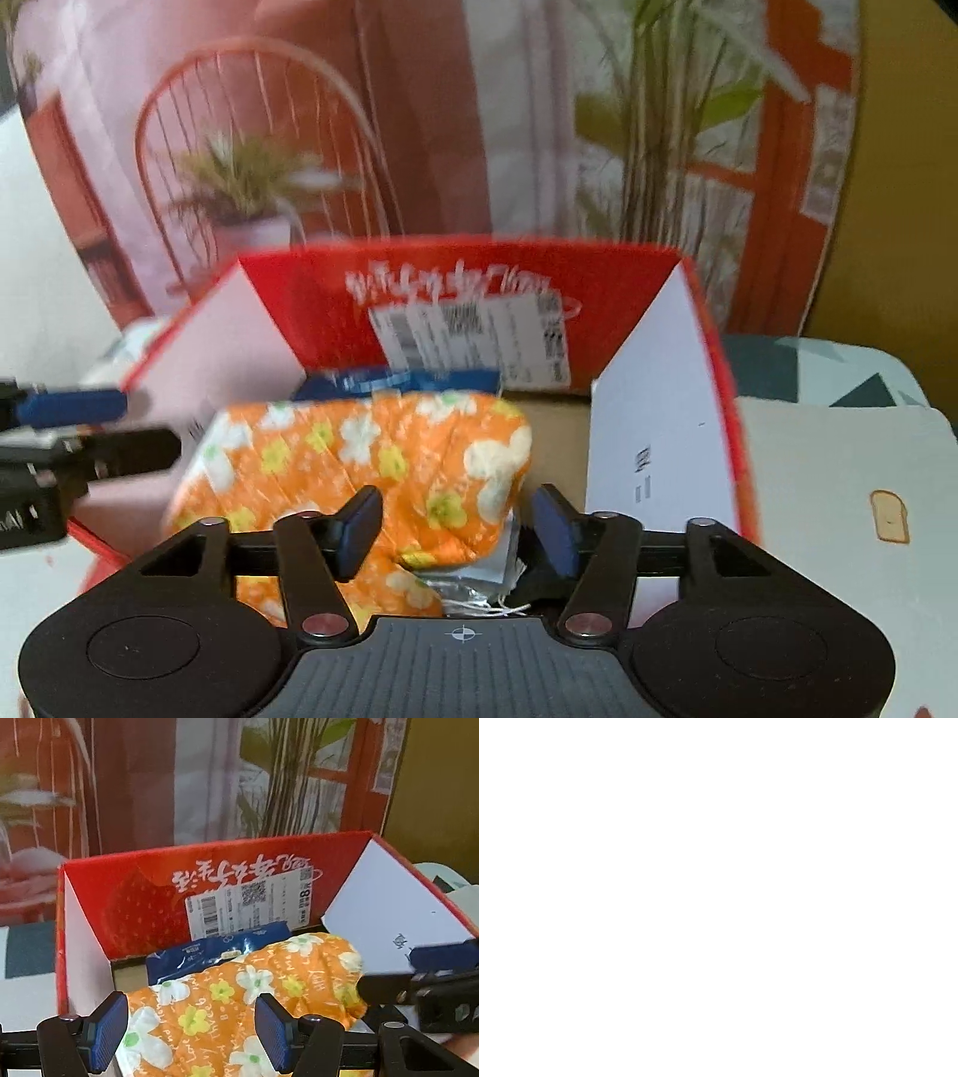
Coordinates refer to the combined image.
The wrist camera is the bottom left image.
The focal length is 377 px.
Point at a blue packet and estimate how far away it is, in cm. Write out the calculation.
Pixel: (221, 949)
Edges: (146, 971), (288, 928)
Size in the image = √((288 - 146)² + (971 - 928)²) = 148 px
Actual size ≈ 13.2 cm
Distance = focal length · actual size / size in the image = 377 · 13.2 / 148 = 33.6 cm
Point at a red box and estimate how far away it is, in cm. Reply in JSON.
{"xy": [146, 884], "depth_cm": 30.5}
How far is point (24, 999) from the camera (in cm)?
32.5
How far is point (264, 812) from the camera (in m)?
0.541
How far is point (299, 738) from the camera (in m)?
0.475
